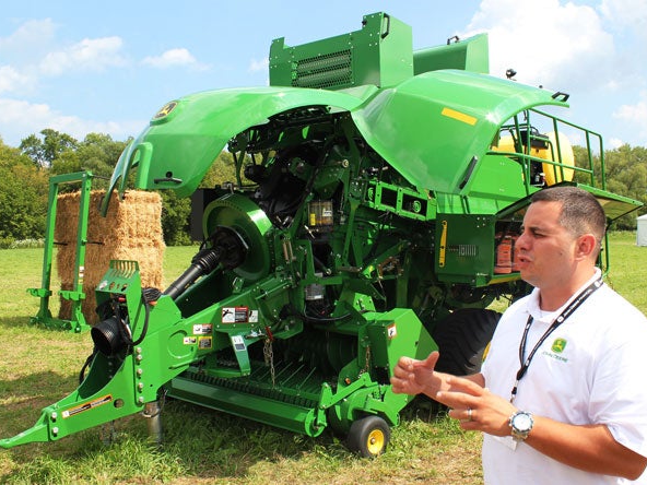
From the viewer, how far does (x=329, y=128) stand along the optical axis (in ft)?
18.9

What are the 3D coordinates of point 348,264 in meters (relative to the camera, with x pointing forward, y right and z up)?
(5.41, 0.21, -0.20)

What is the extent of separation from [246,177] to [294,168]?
87 centimetres

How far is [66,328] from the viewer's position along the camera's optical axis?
10060 mm

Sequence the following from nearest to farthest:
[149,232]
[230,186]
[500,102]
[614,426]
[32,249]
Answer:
[614,426], [500,102], [230,186], [149,232], [32,249]

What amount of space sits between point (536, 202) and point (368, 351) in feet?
10.5

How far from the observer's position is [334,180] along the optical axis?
5.47 m

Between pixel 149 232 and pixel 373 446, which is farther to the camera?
pixel 149 232

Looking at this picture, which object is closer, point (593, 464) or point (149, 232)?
point (593, 464)

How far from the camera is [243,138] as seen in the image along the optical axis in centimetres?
601

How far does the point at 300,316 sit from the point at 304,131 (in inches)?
74.5

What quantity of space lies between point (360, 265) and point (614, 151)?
231 feet

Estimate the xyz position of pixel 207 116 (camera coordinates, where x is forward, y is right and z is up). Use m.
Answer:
(4.63, -0.87, 0.95)

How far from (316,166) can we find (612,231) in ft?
171

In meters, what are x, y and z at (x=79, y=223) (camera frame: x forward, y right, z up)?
(10.02, -3.97, 0.31)

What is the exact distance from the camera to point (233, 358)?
6.20 metres

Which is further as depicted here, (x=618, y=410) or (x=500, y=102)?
(x=500, y=102)

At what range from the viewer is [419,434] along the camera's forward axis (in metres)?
5.42

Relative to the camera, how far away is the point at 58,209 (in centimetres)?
1176

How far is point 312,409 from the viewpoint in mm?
4894

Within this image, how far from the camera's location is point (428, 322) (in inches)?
264

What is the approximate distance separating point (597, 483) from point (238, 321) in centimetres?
360

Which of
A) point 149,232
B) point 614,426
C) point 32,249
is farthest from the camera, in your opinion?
point 32,249
